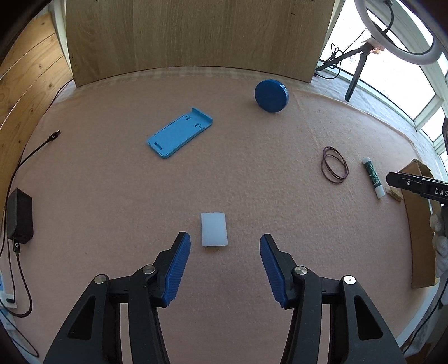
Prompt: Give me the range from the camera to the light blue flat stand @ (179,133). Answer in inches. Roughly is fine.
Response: Its depth is about 7 inches.

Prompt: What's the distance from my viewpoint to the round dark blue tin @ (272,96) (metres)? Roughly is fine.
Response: About 0.21 metres.

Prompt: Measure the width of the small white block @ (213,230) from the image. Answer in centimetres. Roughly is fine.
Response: That'd be about 2 centimetres.

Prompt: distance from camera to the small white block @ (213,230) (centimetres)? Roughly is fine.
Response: I'd estimate 14 centimetres.

